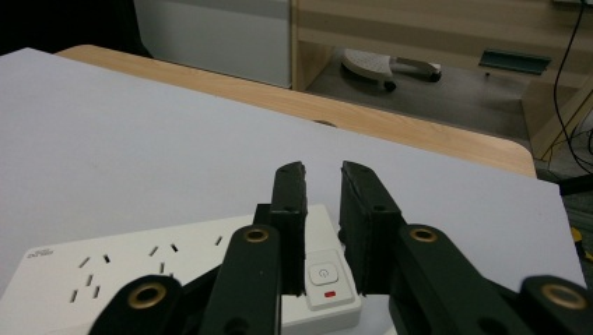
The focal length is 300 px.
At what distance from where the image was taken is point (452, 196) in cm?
28.0

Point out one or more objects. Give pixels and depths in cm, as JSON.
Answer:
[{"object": "strip", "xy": [168, 268], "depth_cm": 19.6}]

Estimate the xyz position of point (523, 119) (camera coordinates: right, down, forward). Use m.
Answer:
(1.157, -0.249, 1.524)

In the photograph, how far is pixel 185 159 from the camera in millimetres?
314

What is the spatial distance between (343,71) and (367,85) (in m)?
0.21

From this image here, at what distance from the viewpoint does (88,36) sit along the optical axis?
1207 millimetres

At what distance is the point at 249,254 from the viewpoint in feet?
0.22

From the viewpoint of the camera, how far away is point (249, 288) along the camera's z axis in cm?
5.8

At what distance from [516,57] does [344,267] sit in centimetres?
130.9

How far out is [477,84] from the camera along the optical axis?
5.900ft

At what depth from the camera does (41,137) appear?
339mm

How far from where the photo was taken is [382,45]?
1286 millimetres

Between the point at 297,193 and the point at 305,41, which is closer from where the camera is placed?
the point at 297,193

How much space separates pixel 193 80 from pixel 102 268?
0.36 m

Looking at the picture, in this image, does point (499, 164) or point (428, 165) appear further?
point (499, 164)

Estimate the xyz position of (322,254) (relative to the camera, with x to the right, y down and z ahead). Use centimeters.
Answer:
(1.8, 5.8, 20.4)

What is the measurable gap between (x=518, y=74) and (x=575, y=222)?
569 millimetres

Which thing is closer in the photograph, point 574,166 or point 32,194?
point 32,194
